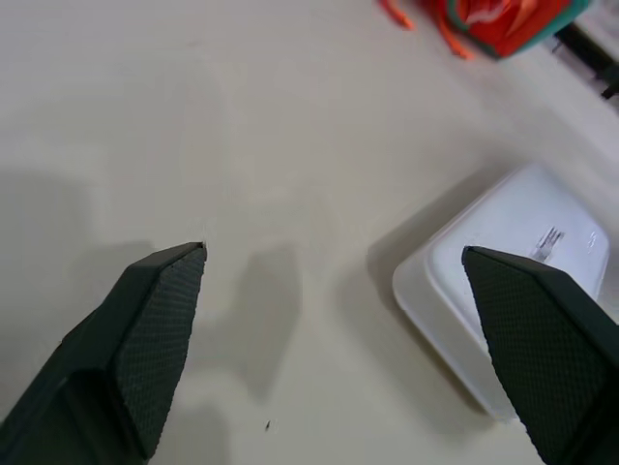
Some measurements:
Prompt: Estimate depth: the spot at pixel <303, 258>. Answer in cm. Format: JSON
Response: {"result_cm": 16.3}

Prompt: Where along the depth axis is the spot at pixel <117, 237>, counting from the camera in cm? Format: JSON
Response: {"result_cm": 13.0}

Prompt: Is it the case that the spot at pixel <559, 200> is closer to the camera than the spot at pixel <292, 386>? Format: JSON
Response: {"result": false}

Prompt: Distance of the spot at pixel <460, 36> from camera < 50 cm? Format: JSON
Response: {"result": true}

